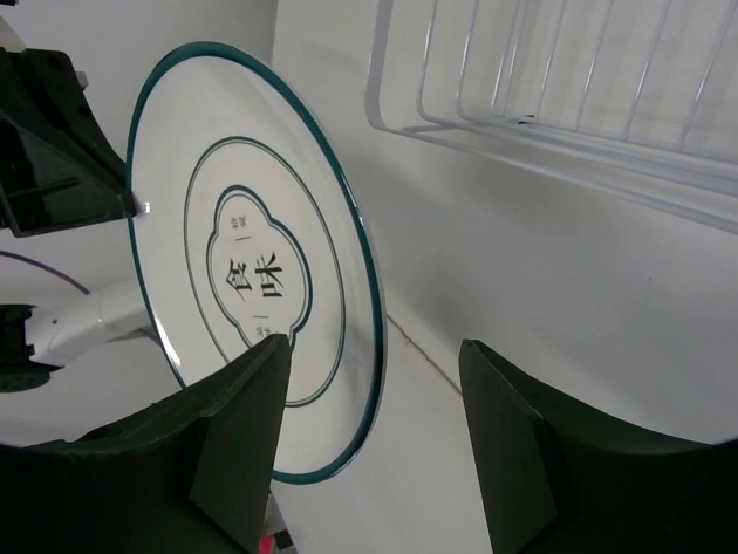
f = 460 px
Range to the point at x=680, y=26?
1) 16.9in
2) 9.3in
2
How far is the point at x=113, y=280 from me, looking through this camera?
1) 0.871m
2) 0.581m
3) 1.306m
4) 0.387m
1
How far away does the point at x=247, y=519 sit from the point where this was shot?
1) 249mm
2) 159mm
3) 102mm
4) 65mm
3
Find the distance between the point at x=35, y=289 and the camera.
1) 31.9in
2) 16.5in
1
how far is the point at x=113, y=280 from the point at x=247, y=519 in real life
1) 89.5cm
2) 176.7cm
1
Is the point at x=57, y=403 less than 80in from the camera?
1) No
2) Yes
2
